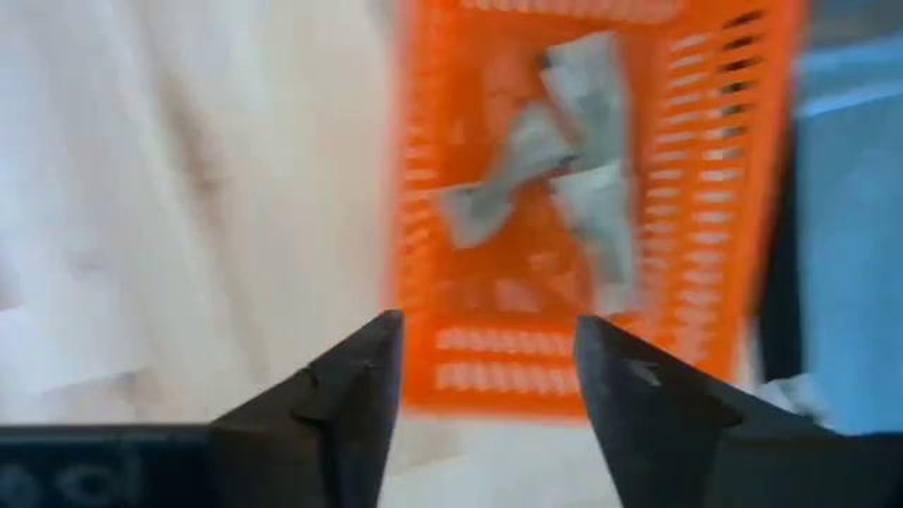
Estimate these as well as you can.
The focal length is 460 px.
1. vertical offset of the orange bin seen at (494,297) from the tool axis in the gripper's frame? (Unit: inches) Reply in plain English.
In the gripper's frame, the vertical correction needed to align with the orange bin seen at (494,297) is 1.0 inches down.
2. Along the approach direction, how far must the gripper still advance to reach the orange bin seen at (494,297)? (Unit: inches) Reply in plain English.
The forward distance from the fingertips along the gripper's axis to the orange bin seen at (494,297) is 3.2 inches.
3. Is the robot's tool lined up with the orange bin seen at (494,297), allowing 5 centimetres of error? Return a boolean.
True
